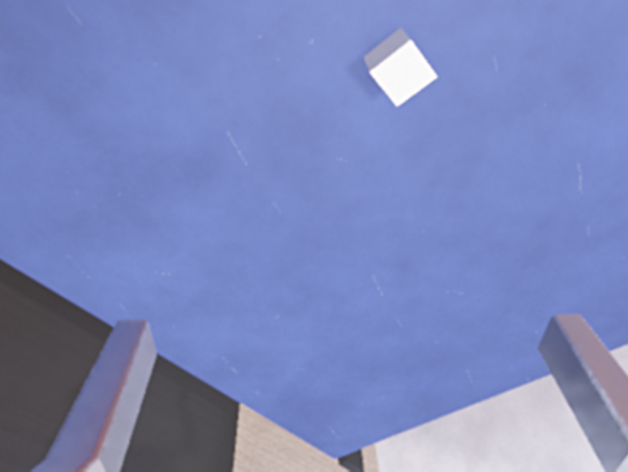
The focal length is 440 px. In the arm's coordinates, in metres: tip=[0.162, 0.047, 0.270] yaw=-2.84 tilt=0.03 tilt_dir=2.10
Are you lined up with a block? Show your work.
Block: at (399, 67)
Where the gripper would land: (312, 41)
Error right in the picture ≈ 0.045 m
Error up in the picture ≈ -0.006 m
Picture right, in the arm's axes = (cos(yaw), sin(yaw)) = (cos(-2.84), sin(-2.84)) = (-0.955, -0.297)
Picture up, in the arm's axes = (-sin(yaw), cos(yaw)) = (0.297, -0.955)
Move = error right × picture right + error up × picture up = 0.045 × (-0.955, -0.297) + (-0.006) × (0.297, -0.955) = (-0.045, -0.008) m
New position = tip + move = (0.162, 0.047) + (-0.045, -0.008) = (0.117, 0.039) m
Length of the move = √((-0.045)² + (-0.008)²) = 0.046 m
Lined up (within 0.02 m)? 0.046 ≥ 0.02, so no
